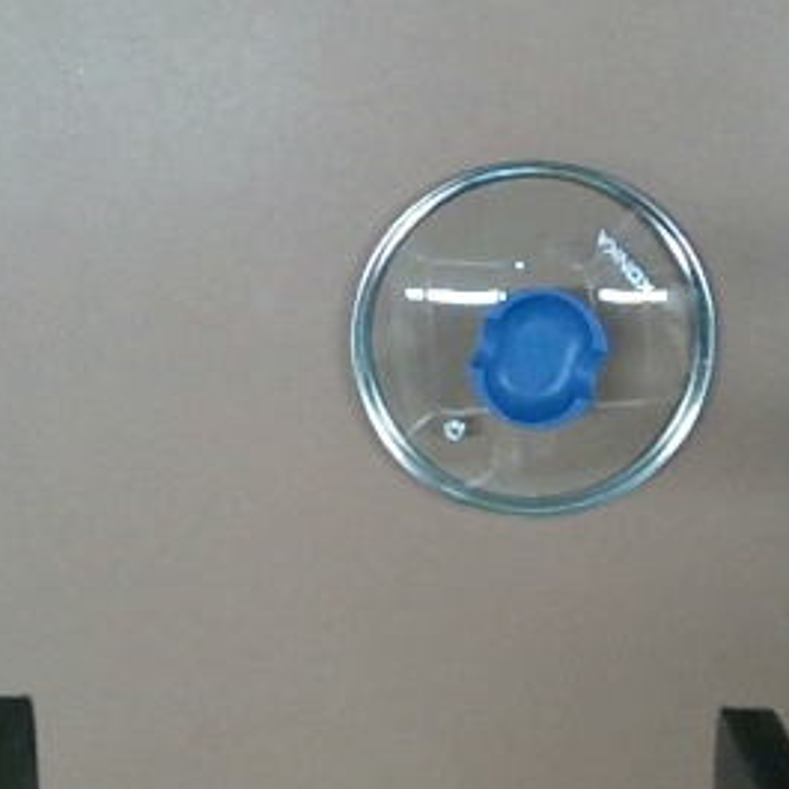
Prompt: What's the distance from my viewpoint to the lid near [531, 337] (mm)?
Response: Maybe 504 mm.

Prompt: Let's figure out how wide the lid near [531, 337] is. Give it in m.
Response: Around 0.173 m, I'd say.

